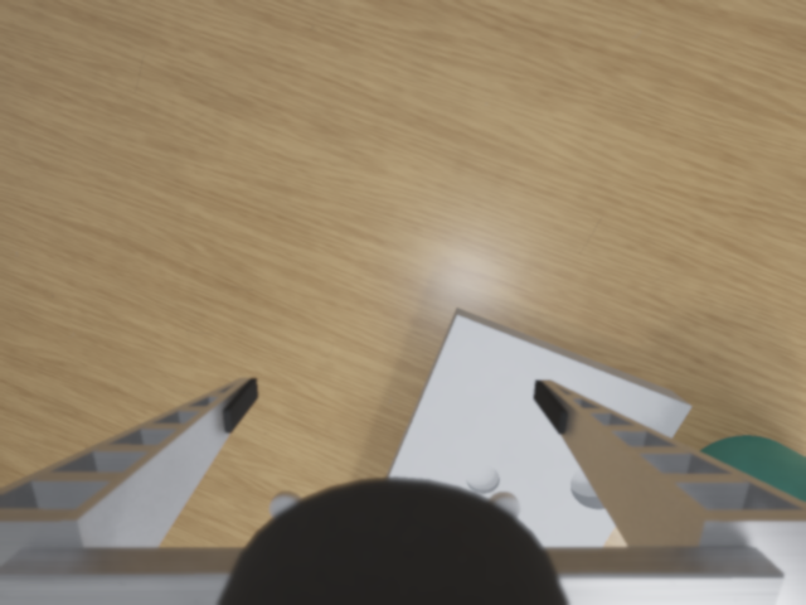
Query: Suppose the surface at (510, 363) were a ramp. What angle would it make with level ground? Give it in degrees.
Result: 0
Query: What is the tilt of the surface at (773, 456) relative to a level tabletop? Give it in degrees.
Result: 85
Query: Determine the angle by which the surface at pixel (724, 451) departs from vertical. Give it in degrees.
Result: 6
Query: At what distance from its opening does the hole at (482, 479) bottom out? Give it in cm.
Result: 0.4
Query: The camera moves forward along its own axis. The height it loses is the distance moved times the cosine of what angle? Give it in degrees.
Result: 14
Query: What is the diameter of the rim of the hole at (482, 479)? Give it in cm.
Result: 2.5
